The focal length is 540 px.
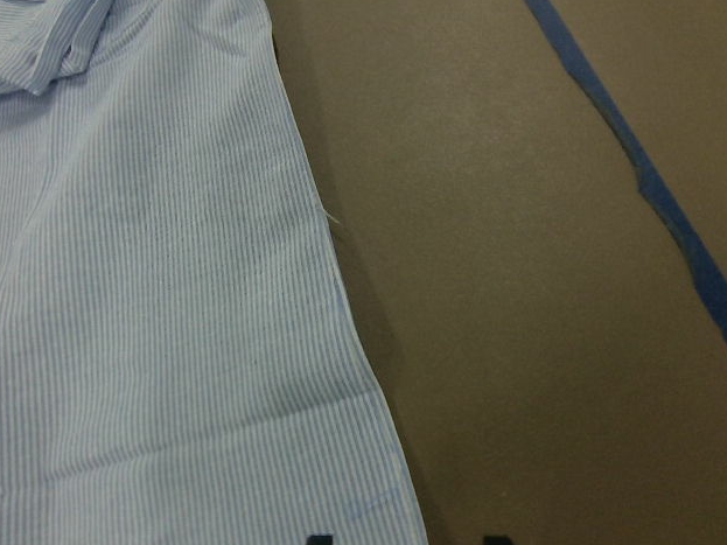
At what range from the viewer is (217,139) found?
0.262 m

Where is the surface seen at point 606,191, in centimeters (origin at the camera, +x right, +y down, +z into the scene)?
(9.1, -3.0, 20.2)

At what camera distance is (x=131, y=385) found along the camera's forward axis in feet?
0.717

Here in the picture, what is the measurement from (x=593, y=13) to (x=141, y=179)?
0.724ft

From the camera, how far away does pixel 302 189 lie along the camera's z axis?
234 mm

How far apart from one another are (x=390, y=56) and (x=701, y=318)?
17.4cm

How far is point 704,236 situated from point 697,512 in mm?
90

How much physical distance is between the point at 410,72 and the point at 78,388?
0.658 ft

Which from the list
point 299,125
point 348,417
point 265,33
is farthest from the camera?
point 265,33

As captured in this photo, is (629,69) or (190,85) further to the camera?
(190,85)

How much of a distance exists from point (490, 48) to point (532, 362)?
146 mm

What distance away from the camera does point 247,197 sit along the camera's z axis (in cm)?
24.4

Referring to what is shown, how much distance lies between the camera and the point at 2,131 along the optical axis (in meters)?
0.314

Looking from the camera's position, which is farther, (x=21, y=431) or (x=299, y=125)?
(x=299, y=125)

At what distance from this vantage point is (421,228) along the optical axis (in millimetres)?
216

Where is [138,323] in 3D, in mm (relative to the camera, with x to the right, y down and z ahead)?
(-96, 22, 230)

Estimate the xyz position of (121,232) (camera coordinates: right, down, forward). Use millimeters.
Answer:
(-112, -18, 250)

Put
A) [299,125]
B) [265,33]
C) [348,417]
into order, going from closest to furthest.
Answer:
[348,417] < [299,125] < [265,33]

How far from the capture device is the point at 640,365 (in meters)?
0.175

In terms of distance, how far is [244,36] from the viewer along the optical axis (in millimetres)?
289

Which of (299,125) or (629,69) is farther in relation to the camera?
(299,125)

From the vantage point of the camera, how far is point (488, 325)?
19.3cm

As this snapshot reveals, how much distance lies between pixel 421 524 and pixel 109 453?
12.3 centimetres
